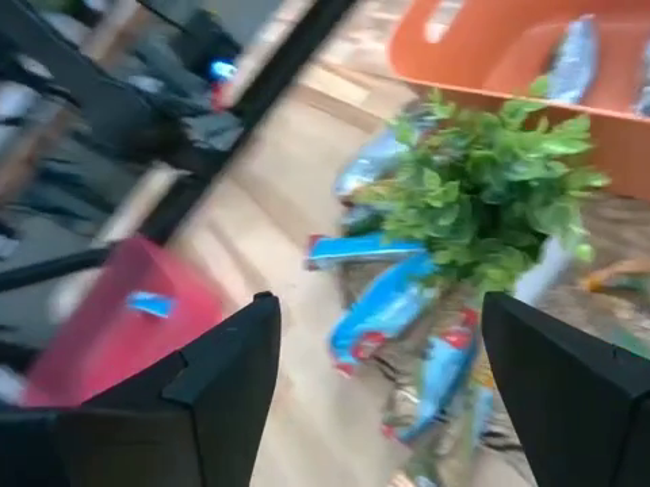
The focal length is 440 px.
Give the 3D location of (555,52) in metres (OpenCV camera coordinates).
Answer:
(0.188, -0.156, 0.347)

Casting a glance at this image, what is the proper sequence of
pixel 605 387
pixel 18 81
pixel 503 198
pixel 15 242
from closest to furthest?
1. pixel 605 387
2. pixel 503 198
3. pixel 18 81
4. pixel 15 242

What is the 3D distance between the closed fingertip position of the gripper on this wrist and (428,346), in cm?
22.0

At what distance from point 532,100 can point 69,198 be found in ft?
5.302

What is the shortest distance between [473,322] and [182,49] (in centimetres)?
196.7

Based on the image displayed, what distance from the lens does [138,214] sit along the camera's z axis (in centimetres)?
73.8

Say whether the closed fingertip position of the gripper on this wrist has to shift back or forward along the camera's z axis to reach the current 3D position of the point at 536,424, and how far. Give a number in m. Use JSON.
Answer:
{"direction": "back", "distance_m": 0.027}

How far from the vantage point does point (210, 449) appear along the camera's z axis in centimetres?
6.5

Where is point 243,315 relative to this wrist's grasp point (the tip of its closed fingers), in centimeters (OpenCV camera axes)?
(-3.3, -0.3, -1.7)

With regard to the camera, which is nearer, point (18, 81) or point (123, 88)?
point (123, 88)

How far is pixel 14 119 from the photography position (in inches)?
57.27

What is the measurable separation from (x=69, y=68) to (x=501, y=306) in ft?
1.900

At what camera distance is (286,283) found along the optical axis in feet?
1.538

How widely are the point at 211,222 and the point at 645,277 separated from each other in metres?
0.494

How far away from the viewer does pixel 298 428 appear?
0.385 metres

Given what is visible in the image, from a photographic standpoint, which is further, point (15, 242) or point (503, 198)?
point (15, 242)

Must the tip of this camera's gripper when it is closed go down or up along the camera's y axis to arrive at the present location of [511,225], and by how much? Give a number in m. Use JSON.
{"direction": "up", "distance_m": 0.027}

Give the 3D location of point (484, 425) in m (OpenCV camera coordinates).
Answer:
(0.105, 0.120, 0.285)

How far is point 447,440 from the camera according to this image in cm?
27.2

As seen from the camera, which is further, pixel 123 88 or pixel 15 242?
pixel 15 242

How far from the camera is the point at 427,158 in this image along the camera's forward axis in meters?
0.230

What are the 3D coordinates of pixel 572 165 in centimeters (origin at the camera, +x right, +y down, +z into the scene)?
(12.4, -3.9, 21.4)

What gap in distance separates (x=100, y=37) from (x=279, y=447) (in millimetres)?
1477

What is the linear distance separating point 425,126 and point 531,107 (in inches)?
2.28

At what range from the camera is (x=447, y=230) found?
0.709ft

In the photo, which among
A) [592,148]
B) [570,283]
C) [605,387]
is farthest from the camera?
[570,283]

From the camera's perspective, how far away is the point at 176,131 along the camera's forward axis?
0.586 m
